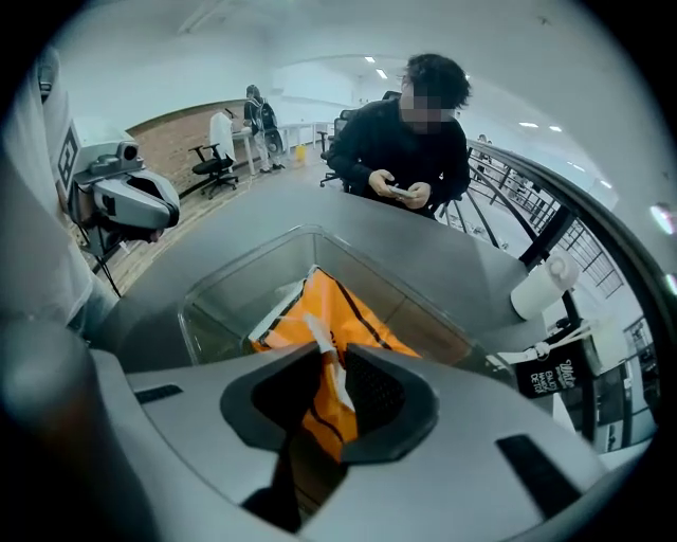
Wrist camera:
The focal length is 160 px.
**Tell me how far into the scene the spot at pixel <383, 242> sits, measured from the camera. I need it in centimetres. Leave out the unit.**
28.1

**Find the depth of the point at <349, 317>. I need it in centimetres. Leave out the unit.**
12.4

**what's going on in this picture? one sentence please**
a robot gripper is holding a crinkly packet over a clear plastic bin on a table, while a person sits across from it with a phone-like device in their hands and someone else stands in the background.

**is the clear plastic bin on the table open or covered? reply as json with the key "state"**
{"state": "open"}

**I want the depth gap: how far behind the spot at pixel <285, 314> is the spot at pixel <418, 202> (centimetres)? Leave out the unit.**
39.4

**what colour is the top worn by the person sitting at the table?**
the seated person's top is black.

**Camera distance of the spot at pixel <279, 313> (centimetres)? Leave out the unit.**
12.6

